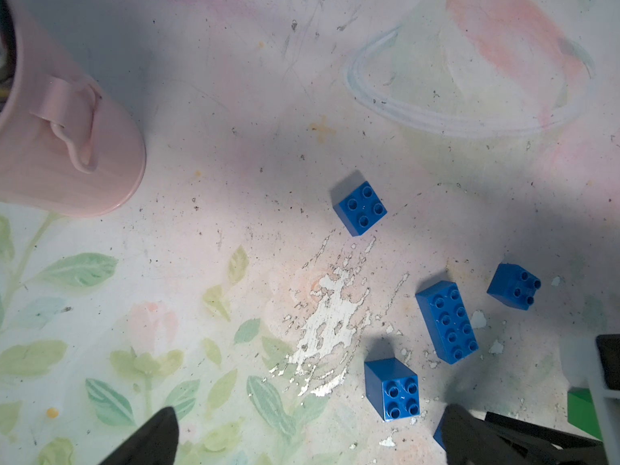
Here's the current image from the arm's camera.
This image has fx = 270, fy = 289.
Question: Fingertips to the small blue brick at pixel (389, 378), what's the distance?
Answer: about 147 millimetres

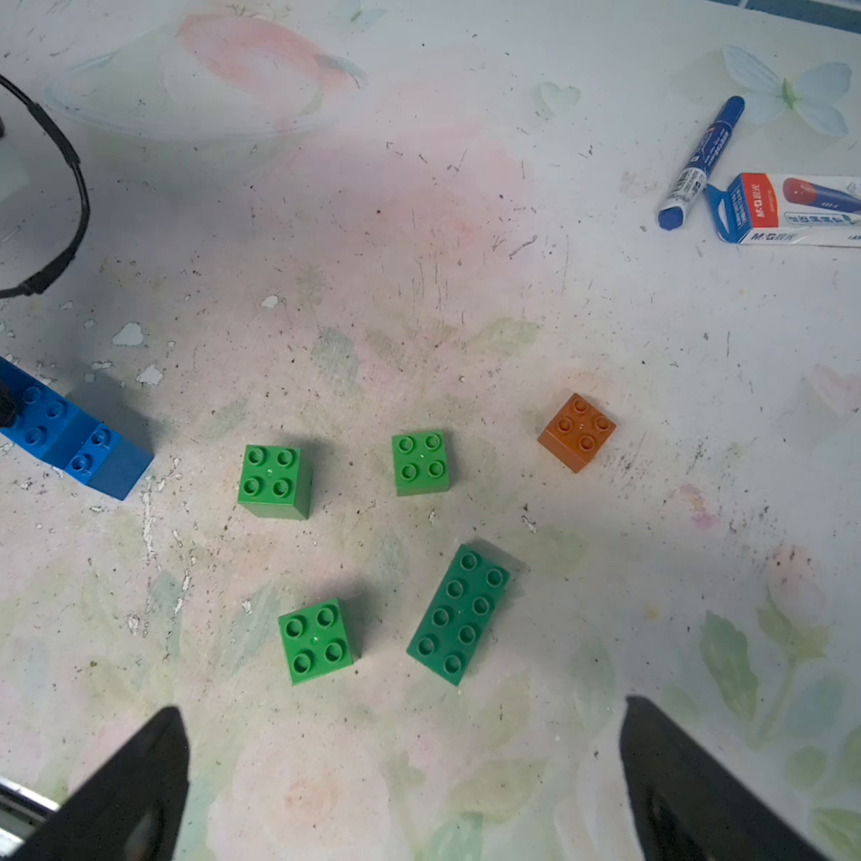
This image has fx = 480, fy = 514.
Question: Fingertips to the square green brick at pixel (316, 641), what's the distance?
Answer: about 157 millimetres

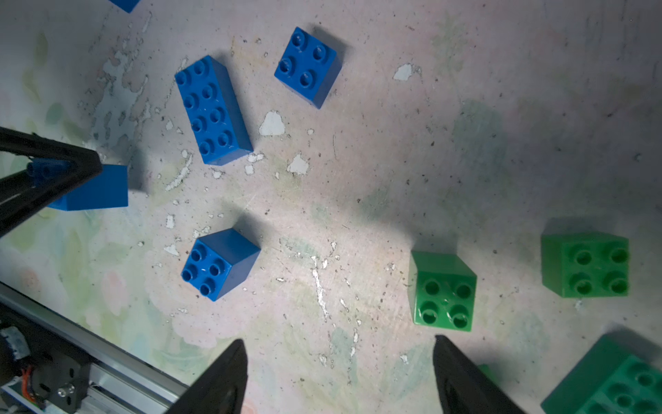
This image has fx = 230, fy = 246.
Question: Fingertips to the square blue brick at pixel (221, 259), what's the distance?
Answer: about 103 millimetres

